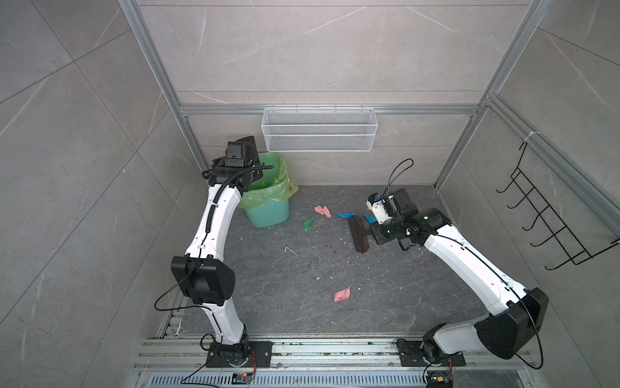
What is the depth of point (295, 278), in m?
0.920
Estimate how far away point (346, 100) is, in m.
0.923
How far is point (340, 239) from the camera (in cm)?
103.2
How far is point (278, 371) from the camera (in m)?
0.727
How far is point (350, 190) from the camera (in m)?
1.220
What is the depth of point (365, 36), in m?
0.754
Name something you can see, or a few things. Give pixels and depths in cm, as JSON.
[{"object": "black wire hook rack", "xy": [577, 253], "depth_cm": 58.5}, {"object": "white wire mesh basket", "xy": [282, 134], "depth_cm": 95.5}, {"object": "pink paper scrap front", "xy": [344, 294], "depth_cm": 87.5}]
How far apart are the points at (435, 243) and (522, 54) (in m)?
0.770
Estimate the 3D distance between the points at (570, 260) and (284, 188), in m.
0.855
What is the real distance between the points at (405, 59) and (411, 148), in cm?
39.4
